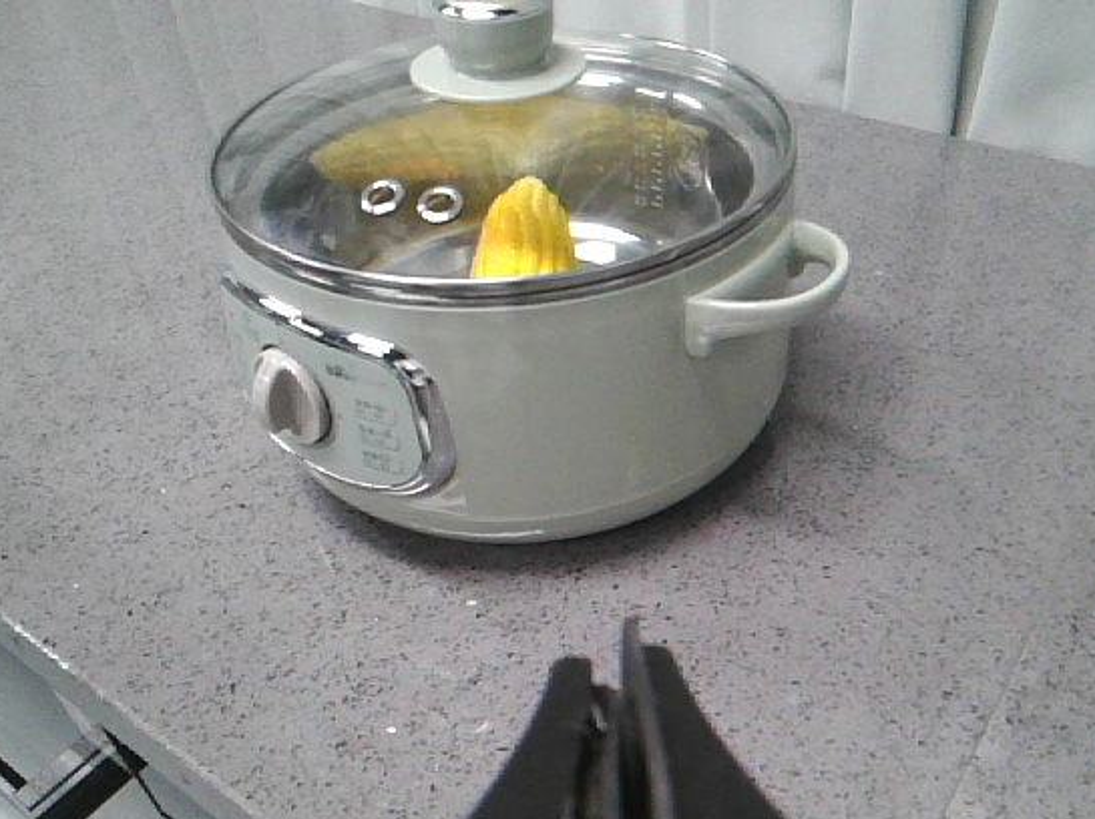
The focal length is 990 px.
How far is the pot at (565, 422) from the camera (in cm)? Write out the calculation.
Actual span ≈ 23.6 cm
Edge pixels: (250, 409), (795, 137)
Span in the image = √((795 - 250)² + (409 - 137)²) = 609 px
Distance from the camera = focal length × actual span / span in the image = 990 × 23.6 / 609 = 38.4 cm
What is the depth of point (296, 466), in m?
0.47
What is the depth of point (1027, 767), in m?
0.34
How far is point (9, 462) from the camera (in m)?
0.48
